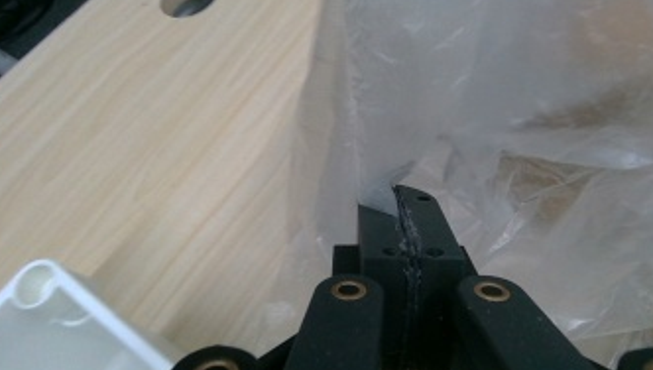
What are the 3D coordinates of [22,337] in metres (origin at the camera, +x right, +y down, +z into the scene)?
(-0.123, 0.062, 0.180)

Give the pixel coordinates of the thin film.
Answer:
[451, 126]

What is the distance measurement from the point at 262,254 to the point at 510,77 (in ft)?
0.518

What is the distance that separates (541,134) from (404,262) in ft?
0.454

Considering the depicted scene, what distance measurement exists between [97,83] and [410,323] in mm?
332

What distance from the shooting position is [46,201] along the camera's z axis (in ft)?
0.949

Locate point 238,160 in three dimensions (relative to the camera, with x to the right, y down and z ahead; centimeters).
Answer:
(-5.5, -1.6, 27.8)

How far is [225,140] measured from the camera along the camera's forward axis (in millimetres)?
287

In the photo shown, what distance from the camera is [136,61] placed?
33.8 cm

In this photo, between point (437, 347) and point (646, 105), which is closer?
point (437, 347)

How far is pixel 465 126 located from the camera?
0.603 feet

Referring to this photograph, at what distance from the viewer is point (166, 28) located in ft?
1.151

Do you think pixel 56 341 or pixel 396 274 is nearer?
pixel 396 274

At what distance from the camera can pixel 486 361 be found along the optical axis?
60 millimetres

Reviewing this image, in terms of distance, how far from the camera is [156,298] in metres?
0.244

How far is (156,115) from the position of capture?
0.309 m

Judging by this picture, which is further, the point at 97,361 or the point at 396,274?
the point at 97,361

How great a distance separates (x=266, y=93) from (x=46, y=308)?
0.183m
